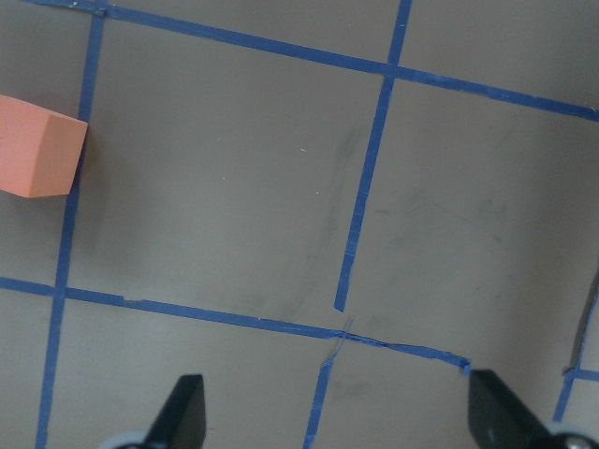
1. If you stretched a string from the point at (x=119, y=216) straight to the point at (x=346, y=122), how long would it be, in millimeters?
A straight line from the point at (x=119, y=216) to the point at (x=346, y=122) would be 210 mm long.
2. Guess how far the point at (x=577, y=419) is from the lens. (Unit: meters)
Relative to the camera, the point at (x=577, y=419) sits at a depth of 0.427 m.
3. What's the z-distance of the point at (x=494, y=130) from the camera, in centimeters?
From the viewpoint of this photo, the point at (x=494, y=130) is 37.9 cm away.
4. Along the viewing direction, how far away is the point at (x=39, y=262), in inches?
Seen from the camera, the point at (x=39, y=262) lies at a depth of 14.7 in.
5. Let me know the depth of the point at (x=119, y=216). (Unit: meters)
The point at (x=119, y=216) sits 0.372 m from the camera.
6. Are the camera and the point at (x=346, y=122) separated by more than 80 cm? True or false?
False
